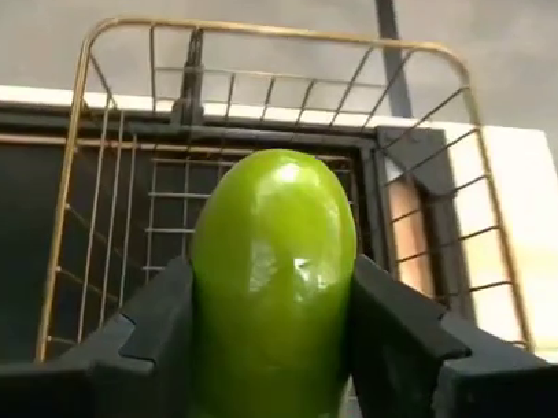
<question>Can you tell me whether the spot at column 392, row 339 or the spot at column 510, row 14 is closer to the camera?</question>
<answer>The spot at column 392, row 339</answer>
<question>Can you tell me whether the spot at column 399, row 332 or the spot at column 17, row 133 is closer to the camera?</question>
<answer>The spot at column 399, row 332</answer>
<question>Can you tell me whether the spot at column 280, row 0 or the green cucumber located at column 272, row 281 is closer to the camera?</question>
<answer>The green cucumber located at column 272, row 281</answer>
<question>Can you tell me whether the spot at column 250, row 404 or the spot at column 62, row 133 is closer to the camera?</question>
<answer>The spot at column 250, row 404</answer>
